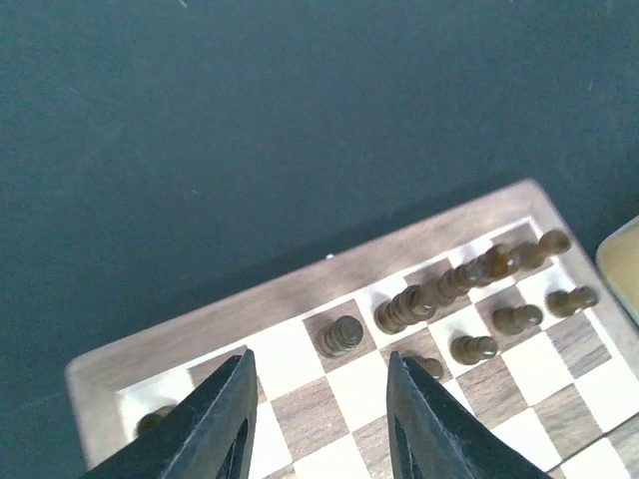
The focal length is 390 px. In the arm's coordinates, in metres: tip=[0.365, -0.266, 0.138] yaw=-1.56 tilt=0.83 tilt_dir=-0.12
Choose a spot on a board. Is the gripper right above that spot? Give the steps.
Board: at (557, 393)
Where the gripper would land: (294, 386)
Error right in the image ≈ 0.141 m
Error up in the image ≈ -0.003 m
Image right, in the arm's axes = (cos(yaw), sin(yaw)) = (cos(-1.56), sin(-1.56)) = (0.011, -1.000)
Image up, in the arm's axes = (-sin(yaw), cos(yaw)) = (1.000, 0.011)
Move = error right · image right + error up · image up = 0.141 · (0.011, -1.000) + (-0.003) · (1.000, 0.011) = (-0.001, -0.141) m
Goal = tip + move = (0.365, -0.266) + (-0.001, -0.141) = (0.364, -0.407) m
Length of the move = √((-0.001)² + (-0.141)²) = 0.141 m
Lined up (within 0.02 m)? 0.141 ≥ 0.02, so no
